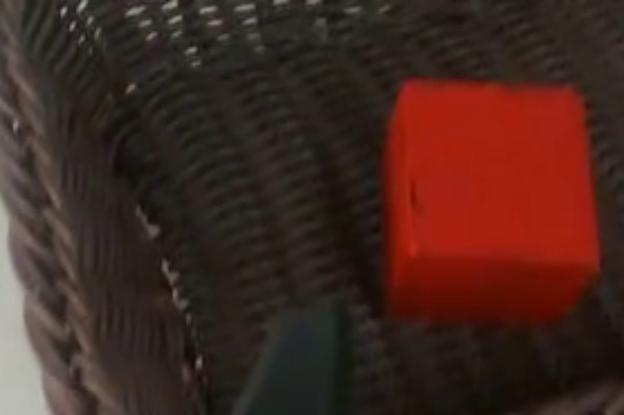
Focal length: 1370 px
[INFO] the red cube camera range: 35 cm
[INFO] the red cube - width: 5 cm
